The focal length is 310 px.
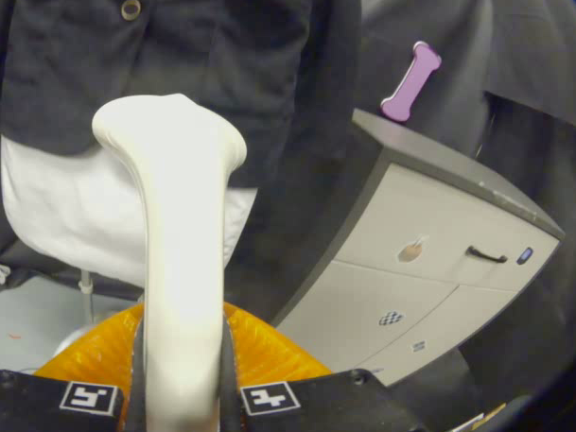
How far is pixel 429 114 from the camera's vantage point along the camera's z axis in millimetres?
888

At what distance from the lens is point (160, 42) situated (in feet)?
0.768

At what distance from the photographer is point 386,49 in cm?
72.6

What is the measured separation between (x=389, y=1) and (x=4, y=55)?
3.053 feet

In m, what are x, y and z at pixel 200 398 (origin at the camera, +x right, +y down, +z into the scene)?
(-0.025, 0.081, 0.093)

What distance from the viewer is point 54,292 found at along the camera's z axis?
1.014m

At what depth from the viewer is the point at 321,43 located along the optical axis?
11.62 inches

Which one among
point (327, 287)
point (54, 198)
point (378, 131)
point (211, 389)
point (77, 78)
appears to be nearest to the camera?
point (211, 389)

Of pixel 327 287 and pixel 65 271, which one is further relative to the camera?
pixel 65 271

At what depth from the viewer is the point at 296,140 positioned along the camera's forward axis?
0.354 meters

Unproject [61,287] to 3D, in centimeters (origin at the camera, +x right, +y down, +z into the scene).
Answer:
(-97.0, 41.2, 105.2)

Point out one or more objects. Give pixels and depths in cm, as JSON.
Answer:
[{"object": "garment steamer", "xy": [180, 237], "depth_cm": 12.3}, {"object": "grey cabinet", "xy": [426, 256], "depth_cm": 38.1}, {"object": "white shirt", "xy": [65, 209], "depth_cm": 28.6}, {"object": "black jacket", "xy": [180, 1], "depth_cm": 21.6}]

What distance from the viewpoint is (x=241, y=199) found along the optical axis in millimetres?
332

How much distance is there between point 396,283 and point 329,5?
0.414m

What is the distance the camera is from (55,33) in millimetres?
195

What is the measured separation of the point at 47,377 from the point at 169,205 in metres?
0.097

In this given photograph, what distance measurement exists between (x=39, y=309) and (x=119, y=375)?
132.4cm

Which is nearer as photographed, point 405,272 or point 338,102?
point 338,102
